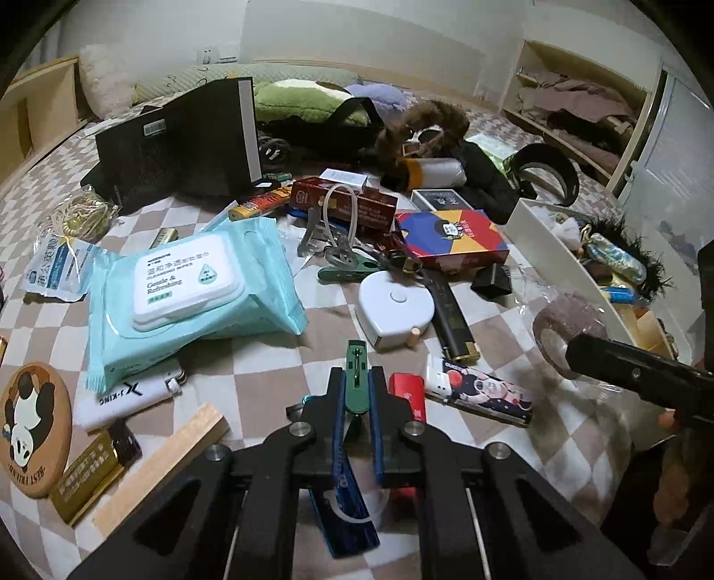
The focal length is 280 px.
need distance the white lighter located at (x=130, y=399) to the white tape measure located at (x=395, y=310)
Report lengths in mm. Roughly is fine.

Roughly 164 mm in a straight line.

how far between the slim green clip located at (x=357, y=357) and the colourful box located at (x=451, y=239)
Report lengths in mm. Roughly is fine.

Straight line: 132 mm.

What's the camera's distance to the slim green clip located at (x=357, y=357), in mm? Roughly is fine.

It's roughly 131 mm from the lens.

Compare the white tape measure located at (x=395, y=310) with the white lighter located at (x=130, y=399): which one is closer to the camera?

The white lighter is nearer.

How far away does the white container located at (x=549, y=241) sit from the point where this was shot, in mm? Roughly is fine.

Somewhere near 228 mm.

I'm trying to figure out how much farther back the colourful box located at (x=451, y=239) is than the teal wipes pack located at (x=188, y=286). Any idea, in mm? Roughly is fine.

Looks like 77 mm.

Find the depth of the black box located at (x=179, y=138). Report lengths in mm. Roughly is fine.

The black box located at (x=179, y=138) sits about 198 mm away.

